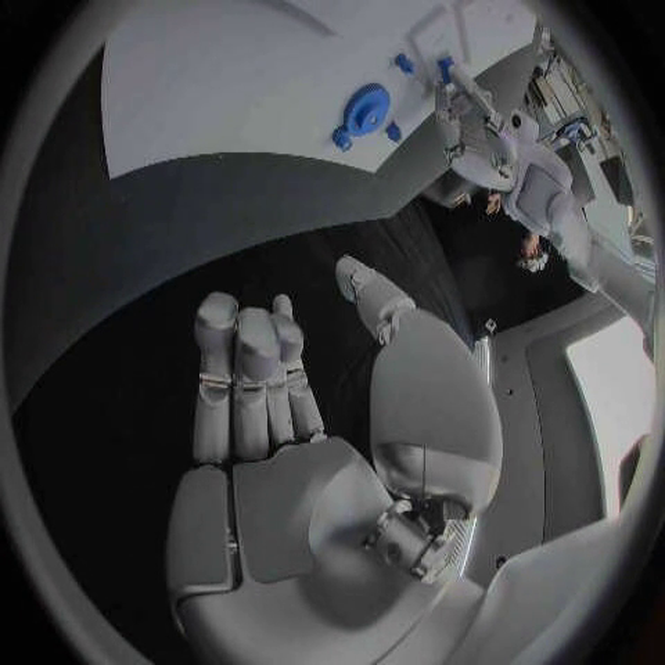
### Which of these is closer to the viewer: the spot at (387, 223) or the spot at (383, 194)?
The spot at (383, 194)

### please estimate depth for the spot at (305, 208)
About 317 millimeters

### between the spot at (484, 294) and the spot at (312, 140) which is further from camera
The spot at (484, 294)

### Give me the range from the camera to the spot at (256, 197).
About 213 millimeters

